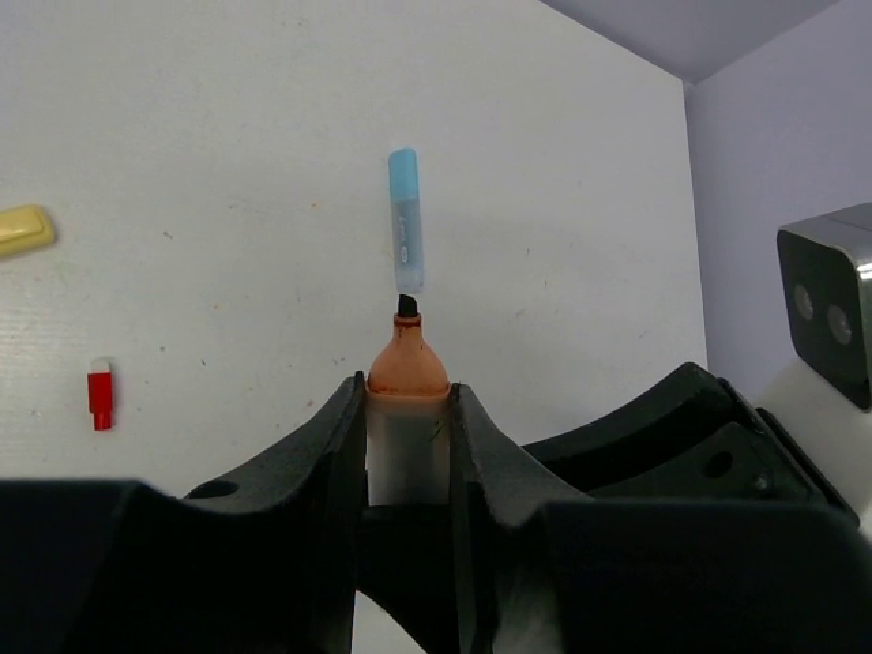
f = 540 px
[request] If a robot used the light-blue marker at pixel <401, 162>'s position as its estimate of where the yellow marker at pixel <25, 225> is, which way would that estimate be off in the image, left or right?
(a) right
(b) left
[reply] (a)
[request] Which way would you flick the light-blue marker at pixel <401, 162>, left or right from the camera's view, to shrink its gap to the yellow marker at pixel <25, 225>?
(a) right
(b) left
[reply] (b)
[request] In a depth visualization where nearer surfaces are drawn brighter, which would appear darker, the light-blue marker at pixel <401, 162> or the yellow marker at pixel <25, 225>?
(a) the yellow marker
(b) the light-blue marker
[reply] (b)
